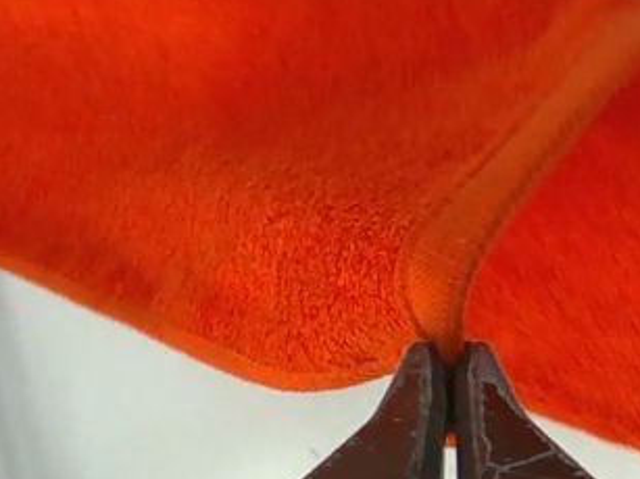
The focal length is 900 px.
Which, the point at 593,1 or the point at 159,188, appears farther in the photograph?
the point at 159,188

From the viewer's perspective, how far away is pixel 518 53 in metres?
0.22

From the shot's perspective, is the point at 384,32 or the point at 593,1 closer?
the point at 593,1

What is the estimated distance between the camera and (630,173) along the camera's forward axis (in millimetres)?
215

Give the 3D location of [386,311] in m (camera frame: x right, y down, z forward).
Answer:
(0.017, 0.017, 0.217)

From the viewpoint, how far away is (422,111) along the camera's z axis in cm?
23.5

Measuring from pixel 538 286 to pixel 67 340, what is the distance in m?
0.29

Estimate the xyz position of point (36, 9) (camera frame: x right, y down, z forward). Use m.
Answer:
(-0.102, -0.085, 0.353)

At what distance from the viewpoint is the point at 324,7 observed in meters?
0.27

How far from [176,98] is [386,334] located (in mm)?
123

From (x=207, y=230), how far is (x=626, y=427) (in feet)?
0.43

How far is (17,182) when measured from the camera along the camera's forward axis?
0.33m

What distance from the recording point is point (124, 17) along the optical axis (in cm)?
32.1

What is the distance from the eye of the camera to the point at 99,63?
0.33 meters

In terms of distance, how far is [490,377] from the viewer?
121 mm

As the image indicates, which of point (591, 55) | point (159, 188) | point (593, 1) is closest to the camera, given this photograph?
point (591, 55)

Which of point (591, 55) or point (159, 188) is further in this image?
point (159, 188)

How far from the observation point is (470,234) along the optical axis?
146 millimetres

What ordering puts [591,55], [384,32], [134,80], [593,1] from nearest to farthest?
[591,55] < [593,1] < [384,32] < [134,80]

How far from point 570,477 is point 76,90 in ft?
0.91

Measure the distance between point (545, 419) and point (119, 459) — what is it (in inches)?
10.87

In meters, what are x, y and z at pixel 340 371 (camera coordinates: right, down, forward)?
(0.006, 0.033, 0.229)

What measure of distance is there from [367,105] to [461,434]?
15.7 cm
